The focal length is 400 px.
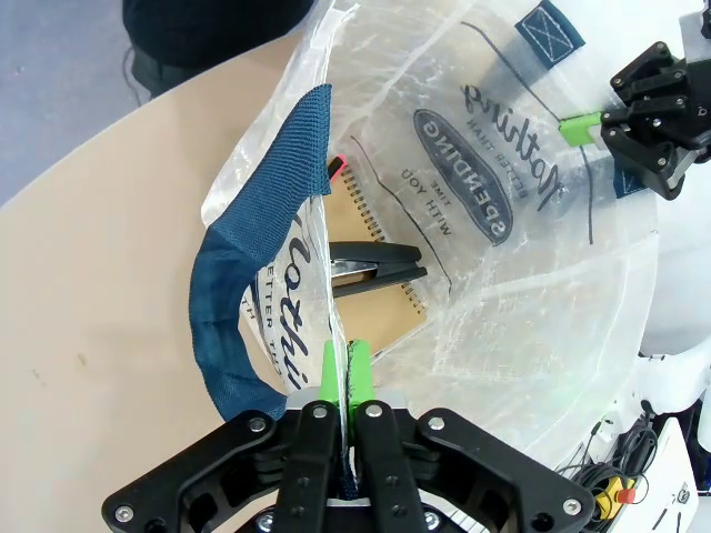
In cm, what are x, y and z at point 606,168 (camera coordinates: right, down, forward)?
(19.0, -7.8, 24.6)

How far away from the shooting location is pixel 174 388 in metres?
0.362

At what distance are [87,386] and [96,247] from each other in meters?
0.143

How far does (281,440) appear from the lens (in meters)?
0.101

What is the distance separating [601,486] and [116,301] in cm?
122.0

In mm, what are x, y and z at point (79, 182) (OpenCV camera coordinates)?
(-293, -101, 367)

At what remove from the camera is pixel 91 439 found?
316mm

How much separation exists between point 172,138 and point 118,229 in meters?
0.125

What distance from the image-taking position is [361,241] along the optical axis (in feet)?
1.231

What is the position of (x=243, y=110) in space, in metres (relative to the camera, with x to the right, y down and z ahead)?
(-0.128, -0.205, 0.463)

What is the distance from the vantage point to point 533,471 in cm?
8.0

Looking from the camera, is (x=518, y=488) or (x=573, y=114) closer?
(x=518, y=488)

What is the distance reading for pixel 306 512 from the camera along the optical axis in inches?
2.74

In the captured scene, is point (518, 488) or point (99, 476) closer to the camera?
point (518, 488)

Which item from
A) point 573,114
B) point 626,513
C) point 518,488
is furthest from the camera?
point 626,513

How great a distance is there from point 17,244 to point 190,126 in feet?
0.800

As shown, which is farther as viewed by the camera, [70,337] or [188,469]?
[70,337]

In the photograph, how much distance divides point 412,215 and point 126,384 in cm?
33.1

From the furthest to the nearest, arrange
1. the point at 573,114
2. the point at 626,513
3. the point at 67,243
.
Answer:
the point at 626,513
the point at 67,243
the point at 573,114

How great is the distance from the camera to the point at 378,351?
0.407 metres

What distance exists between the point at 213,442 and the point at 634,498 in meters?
1.321

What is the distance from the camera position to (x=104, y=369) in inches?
13.37

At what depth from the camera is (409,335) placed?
0.412 meters
